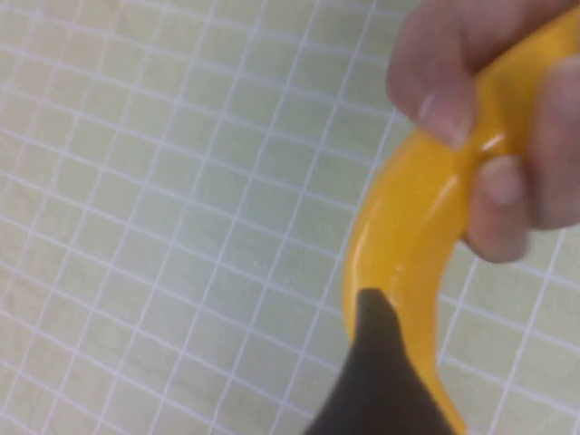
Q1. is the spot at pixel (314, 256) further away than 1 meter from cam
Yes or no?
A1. No.

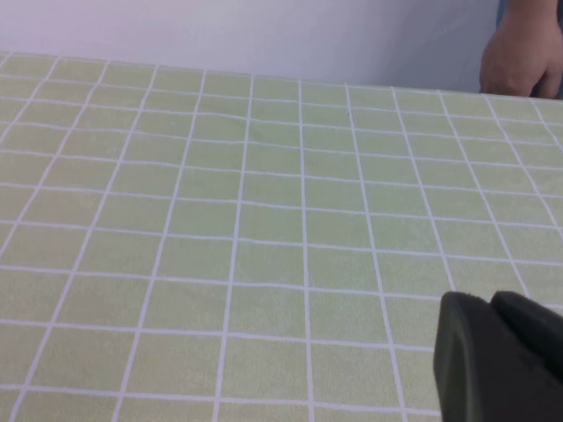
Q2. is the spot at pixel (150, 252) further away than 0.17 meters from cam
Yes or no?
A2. Yes.

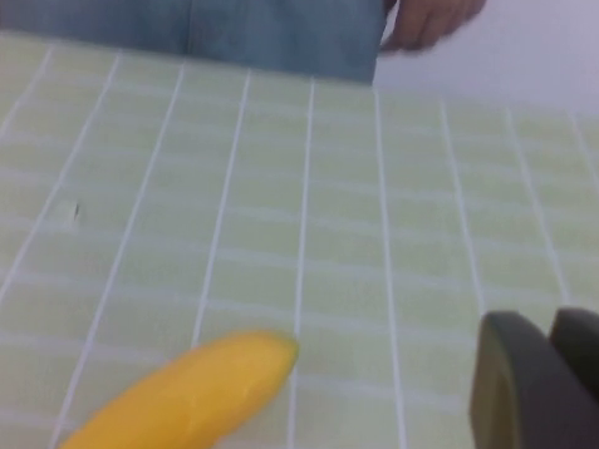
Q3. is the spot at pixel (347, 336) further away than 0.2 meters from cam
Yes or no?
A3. Yes.

